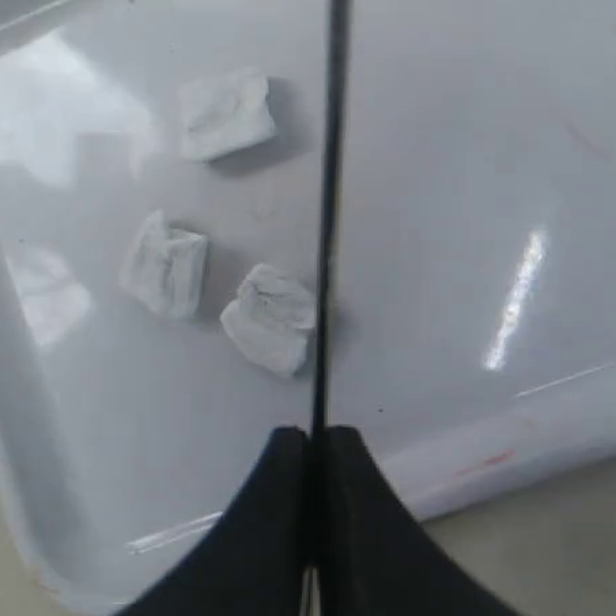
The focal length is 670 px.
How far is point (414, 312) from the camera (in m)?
0.19
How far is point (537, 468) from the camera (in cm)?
17.2
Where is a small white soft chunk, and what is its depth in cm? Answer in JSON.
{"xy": [226, 114], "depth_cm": 19.5}
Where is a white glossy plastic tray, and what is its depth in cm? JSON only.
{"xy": [545, 288], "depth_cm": 18.1}
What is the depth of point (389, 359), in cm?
18.7
